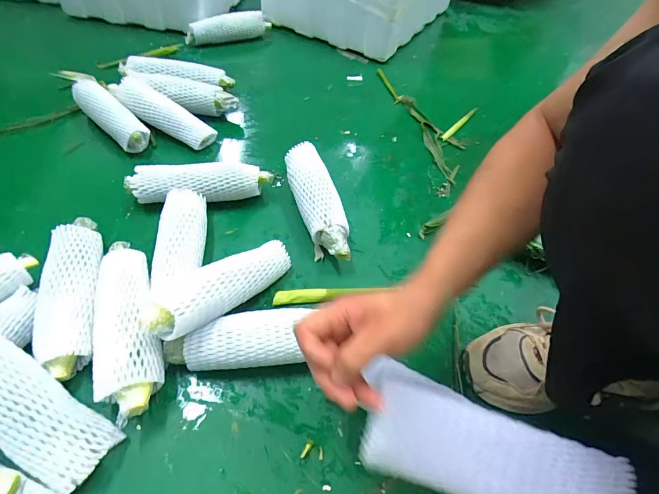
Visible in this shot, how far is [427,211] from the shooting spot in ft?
2.266

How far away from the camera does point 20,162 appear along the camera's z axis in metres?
0.660

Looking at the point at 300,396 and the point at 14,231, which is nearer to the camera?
the point at 300,396

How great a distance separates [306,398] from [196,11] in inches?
46.94

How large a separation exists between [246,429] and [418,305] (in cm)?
27.2

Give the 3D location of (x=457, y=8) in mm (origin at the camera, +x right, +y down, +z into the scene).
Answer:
(471, -874, 1297)

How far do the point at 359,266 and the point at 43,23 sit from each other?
1088 mm

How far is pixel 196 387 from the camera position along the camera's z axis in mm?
454

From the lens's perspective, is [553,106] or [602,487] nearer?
[602,487]

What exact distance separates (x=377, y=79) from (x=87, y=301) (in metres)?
0.875

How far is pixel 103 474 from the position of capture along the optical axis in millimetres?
383

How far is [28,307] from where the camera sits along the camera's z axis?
46.5 cm

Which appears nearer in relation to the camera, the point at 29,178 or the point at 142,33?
the point at 29,178

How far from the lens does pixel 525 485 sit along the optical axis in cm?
28.5

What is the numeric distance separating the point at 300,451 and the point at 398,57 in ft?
3.566

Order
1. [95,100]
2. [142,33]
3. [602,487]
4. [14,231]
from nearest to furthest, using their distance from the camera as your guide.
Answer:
[602,487] → [14,231] → [95,100] → [142,33]

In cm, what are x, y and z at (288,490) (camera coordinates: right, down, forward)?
(-4.6, 27.2, 39.6)

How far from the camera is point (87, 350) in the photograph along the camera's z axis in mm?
431

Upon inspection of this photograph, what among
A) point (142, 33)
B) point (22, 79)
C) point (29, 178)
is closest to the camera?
point (29, 178)

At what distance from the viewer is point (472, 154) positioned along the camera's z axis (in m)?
0.817

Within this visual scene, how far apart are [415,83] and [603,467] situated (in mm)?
1167

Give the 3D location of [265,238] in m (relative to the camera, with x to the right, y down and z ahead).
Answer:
(-0.111, -0.015, 0.613)

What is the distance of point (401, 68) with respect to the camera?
1.095 m
